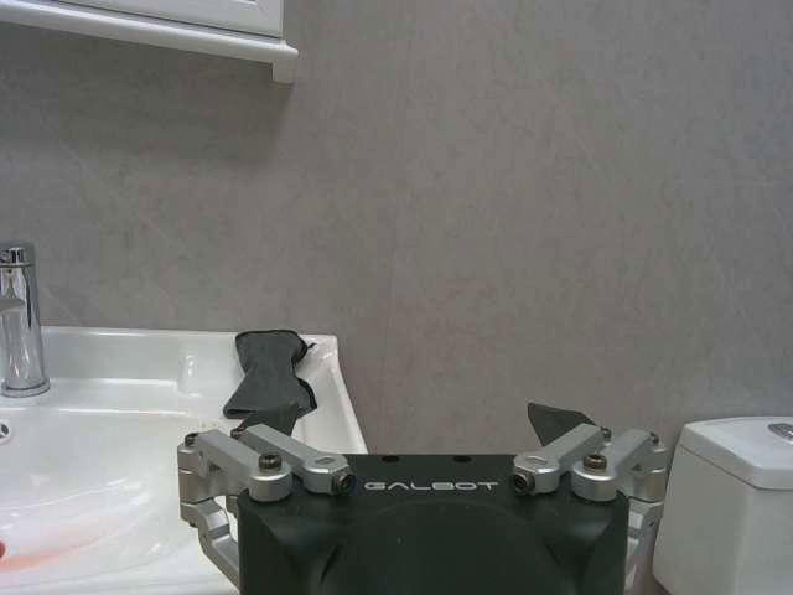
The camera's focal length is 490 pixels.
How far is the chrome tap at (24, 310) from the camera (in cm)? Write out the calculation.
Real size ≈ 19.6 cm
Endpoints: (24, 243), (24, 396)
Size in the image = 396 - 243 = 153 px
Depth = focal length * real size / size in the image = 490 * 19.6 / 153 = 62.8 cm
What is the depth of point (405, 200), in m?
0.75
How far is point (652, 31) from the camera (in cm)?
77.7
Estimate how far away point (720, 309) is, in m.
0.91
